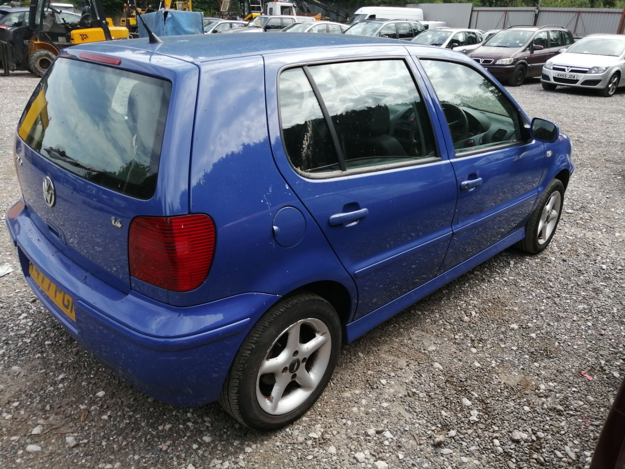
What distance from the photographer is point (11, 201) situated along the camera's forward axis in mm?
5039

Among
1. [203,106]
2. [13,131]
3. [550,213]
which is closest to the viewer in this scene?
[203,106]

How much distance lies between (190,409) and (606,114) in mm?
11884

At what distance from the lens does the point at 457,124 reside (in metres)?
3.05

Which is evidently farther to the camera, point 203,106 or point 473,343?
point 473,343

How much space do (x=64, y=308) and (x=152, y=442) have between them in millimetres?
732

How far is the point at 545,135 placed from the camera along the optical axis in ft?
11.7

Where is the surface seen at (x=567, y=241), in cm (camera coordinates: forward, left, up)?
(478, -241, -7)

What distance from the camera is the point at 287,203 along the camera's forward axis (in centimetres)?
208

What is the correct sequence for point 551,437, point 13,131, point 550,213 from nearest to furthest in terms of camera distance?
point 551,437, point 550,213, point 13,131

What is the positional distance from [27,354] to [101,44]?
1751 millimetres

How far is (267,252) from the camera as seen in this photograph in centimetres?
203

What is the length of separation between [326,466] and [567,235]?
12.3 ft

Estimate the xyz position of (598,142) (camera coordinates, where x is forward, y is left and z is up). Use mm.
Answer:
(8852, -5008, 1618)

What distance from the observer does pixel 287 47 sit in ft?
7.73

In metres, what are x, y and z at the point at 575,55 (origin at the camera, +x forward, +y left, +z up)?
(13.80, -7.18, 4.89)

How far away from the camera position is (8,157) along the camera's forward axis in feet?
21.4

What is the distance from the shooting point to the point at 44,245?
245 cm

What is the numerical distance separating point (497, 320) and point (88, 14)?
14674 millimetres

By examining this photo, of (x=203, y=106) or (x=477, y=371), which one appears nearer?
(x=203, y=106)

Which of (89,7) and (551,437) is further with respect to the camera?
(89,7)

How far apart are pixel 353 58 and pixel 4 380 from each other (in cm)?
247

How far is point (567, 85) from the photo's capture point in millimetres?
13562
